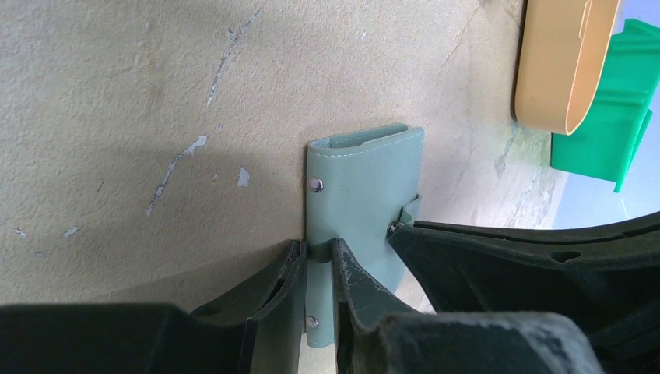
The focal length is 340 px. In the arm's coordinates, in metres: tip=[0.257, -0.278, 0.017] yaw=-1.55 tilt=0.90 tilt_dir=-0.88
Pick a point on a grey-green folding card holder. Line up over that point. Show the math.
Grey-green folding card holder: pixel (363, 163)
Spot straight below the gripper: (317, 246)
Error right in the image ~ 0.022 m
Error up in the image ~ 0.036 m
Image right, in the arm's axes = (cos(yaw), sin(yaw)) = (cos(-1.55), sin(-1.55)) = (0.021, -1.000)
Image up, in the arm's axes = (-sin(yaw), cos(yaw)) = (1.000, 0.021)
Move = error right * image right + error up * image up = 0.022 * (0.021, -1.000) + 0.036 * (1.000, 0.021) = (0.036, -0.021) m
Goal = tip + move = (0.257, -0.278) + (0.036, -0.021) = (0.293, -0.299) m
Length of the move = sqrt(0.036**2 + (-0.021)**2) = 0.042 m
Lined up already (within 0.02 m)? 0.042 >= 0.02, so no
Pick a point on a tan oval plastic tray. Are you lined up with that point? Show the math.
Tan oval plastic tray: pixel (569, 25)
Spot straight below the gripper: (317, 246)
Error right in the image ~ 0.210 m
Error up in the image ~ 0.109 m
Image right, in the arm's axes = (cos(yaw), sin(yaw)) = (cos(-1.55), sin(-1.55)) = (0.021, -1.000)
Image up, in the arm's axes = (-sin(yaw), cos(yaw)) = (1.000, 0.021)
Move = error right * image right + error up * image up = 0.210 * (0.021, -1.000) + 0.109 * (1.000, 0.021) = (0.113, -0.208) m
Goal = tip + move = (0.257, -0.278) + (0.113, -0.208) = (0.370, -0.486) m
Length of the move = sqrt(0.113**2 + (-0.208)**2) = 0.237 m
Lined up (within 0.02 m)? 0.237 >= 0.02, so no
